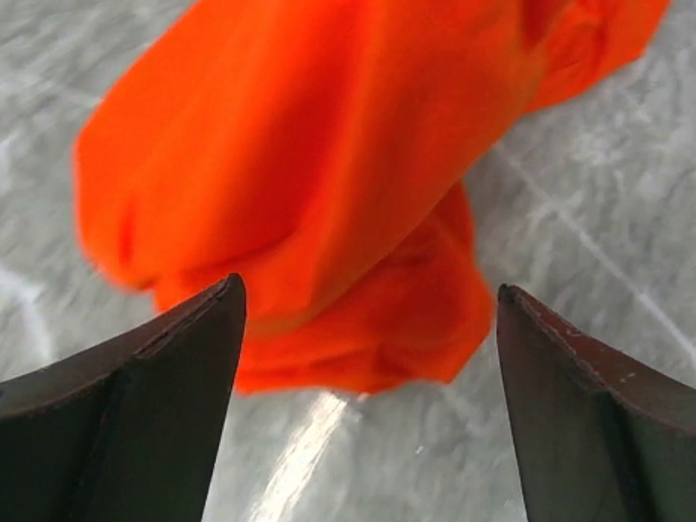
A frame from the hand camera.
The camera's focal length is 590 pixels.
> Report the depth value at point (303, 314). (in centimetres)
Its depth is about 21.1 cm.
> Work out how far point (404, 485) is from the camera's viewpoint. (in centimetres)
Roughly 28.6 cm.
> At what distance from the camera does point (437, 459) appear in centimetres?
Around 28.6 cm.
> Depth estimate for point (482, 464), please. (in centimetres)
Close to 28.2 cm.
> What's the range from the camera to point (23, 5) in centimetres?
Around 37.1 cm.
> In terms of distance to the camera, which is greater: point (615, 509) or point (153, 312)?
The farther one is point (153, 312).
